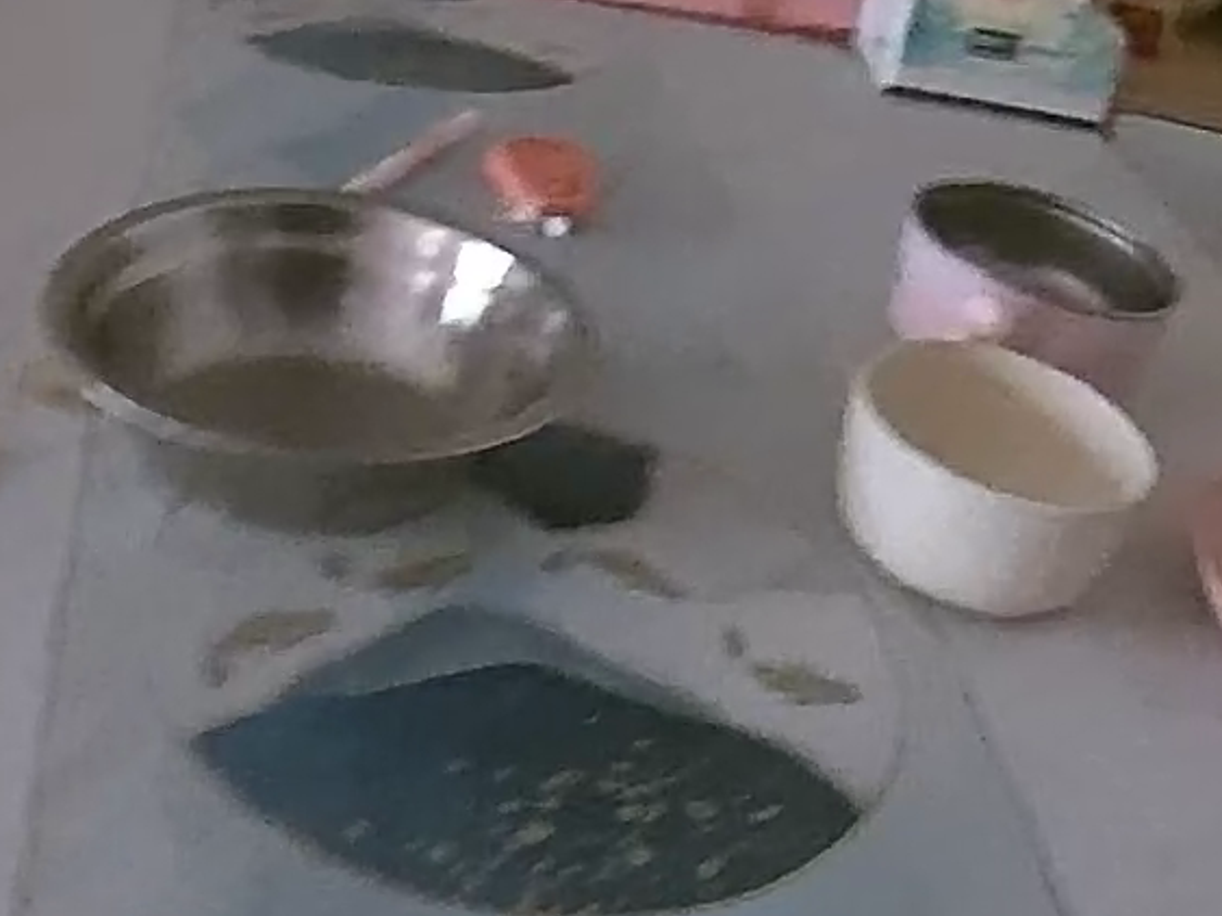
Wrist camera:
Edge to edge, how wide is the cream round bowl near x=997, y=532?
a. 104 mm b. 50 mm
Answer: a
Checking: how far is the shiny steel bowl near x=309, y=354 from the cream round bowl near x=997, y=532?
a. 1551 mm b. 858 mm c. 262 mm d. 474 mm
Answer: c
